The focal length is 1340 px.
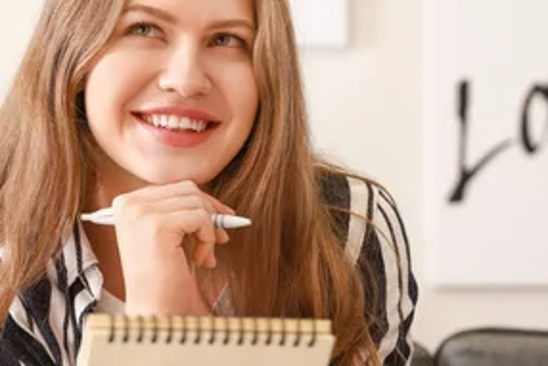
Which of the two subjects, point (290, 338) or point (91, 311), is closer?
point (290, 338)

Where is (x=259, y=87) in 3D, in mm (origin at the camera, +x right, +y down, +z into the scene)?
(-13, -89, 1243)

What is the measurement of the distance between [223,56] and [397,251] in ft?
0.96

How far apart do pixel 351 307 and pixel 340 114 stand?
1406 millimetres

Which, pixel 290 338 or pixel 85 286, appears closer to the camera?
pixel 290 338

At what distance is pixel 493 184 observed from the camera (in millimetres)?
2638

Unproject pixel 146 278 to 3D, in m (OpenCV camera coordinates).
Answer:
(-0.10, 0.08, 1.10)

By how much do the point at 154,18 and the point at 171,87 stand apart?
70 millimetres

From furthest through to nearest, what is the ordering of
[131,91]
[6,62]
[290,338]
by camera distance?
[6,62], [131,91], [290,338]

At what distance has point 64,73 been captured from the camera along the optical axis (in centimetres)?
126

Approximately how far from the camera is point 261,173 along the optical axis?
1280 mm

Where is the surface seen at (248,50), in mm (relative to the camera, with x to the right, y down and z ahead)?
(-24, -123, 1251)

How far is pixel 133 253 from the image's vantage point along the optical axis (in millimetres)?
1106

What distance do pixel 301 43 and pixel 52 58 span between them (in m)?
1.38

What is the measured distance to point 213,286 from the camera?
4.31 ft

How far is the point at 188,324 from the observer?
0.83 m

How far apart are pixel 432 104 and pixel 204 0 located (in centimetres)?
149

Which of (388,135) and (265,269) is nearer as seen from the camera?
(265,269)

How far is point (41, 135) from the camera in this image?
4.15 feet

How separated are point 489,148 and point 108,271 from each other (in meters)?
1.44

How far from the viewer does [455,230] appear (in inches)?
103

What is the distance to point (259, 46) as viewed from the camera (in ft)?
4.04

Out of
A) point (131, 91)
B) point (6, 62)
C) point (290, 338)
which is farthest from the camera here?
point (6, 62)
